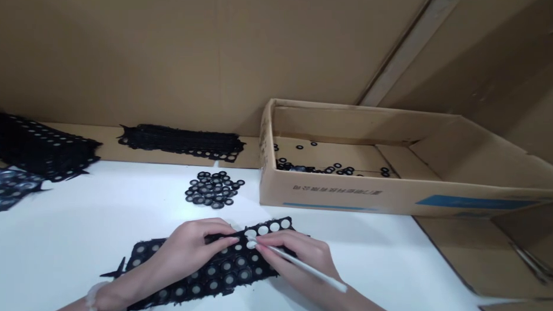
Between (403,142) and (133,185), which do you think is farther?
(403,142)

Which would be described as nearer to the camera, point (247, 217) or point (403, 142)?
point (247, 217)

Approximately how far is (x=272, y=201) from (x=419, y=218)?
1.066ft

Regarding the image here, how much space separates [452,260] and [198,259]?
424mm

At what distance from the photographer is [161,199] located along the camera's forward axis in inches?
13.04

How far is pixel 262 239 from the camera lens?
0.762ft

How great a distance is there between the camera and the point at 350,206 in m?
0.377

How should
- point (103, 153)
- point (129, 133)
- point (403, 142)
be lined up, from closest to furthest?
1. point (103, 153)
2. point (129, 133)
3. point (403, 142)

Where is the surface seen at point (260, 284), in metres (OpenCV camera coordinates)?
(-0.023, 0.248, 0.251)

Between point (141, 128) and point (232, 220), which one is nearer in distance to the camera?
point (232, 220)

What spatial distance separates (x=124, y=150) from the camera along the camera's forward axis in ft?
1.363

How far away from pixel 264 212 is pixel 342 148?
0.350 m

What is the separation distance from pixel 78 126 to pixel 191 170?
0.350m

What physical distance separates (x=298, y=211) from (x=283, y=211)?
0.098 ft

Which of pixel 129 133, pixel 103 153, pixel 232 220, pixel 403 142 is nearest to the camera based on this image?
pixel 232 220

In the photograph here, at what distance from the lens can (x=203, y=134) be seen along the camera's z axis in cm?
53.1

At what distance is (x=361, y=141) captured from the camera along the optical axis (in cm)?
59.6

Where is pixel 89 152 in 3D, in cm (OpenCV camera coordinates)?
(-43.3, -1.1, 37.7)

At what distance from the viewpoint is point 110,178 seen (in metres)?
0.344

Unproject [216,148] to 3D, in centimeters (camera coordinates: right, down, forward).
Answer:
(-16.4, -2.5, 48.7)

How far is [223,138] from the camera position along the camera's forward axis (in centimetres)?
53.0

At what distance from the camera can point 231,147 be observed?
501 millimetres

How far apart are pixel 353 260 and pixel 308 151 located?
0.331 m
